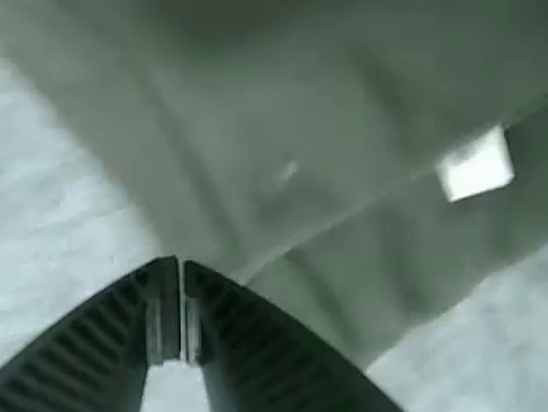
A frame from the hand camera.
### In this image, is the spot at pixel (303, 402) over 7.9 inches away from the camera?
No.

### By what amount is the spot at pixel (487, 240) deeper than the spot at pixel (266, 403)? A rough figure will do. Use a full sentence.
Measured from the camera, the spot at pixel (487, 240) sits behind the spot at pixel (266, 403) by 3 inches.

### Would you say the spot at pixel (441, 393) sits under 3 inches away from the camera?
No.

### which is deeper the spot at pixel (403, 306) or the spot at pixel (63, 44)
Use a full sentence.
In terms of distance to the camera, between the spot at pixel (403, 306) and the spot at pixel (63, 44) the larger belongs to the spot at pixel (403, 306).

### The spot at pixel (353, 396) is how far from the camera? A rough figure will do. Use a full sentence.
The distance from the camera to the spot at pixel (353, 396) comes out to 4 inches.

